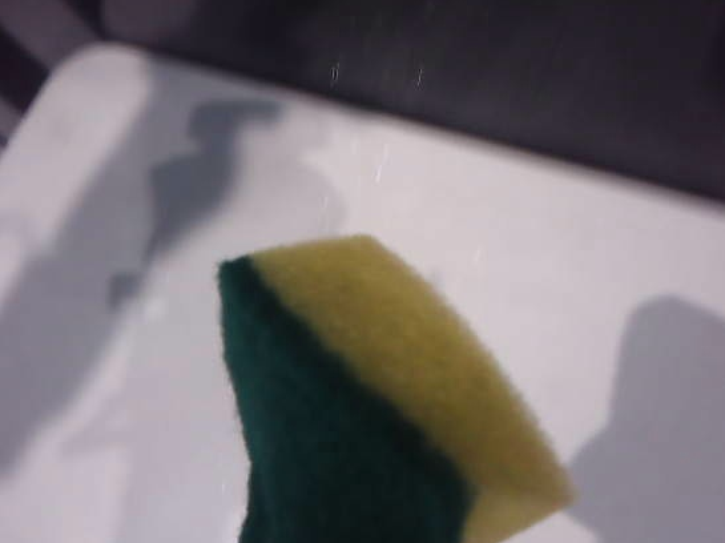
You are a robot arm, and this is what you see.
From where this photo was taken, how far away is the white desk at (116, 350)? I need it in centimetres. 37.7 cm
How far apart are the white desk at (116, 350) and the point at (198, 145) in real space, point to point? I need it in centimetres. 14.3 cm
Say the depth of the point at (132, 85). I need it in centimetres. 44.2 cm
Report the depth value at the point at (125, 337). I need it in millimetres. 379 mm
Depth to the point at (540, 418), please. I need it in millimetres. 315 mm
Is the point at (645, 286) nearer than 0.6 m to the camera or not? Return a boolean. True
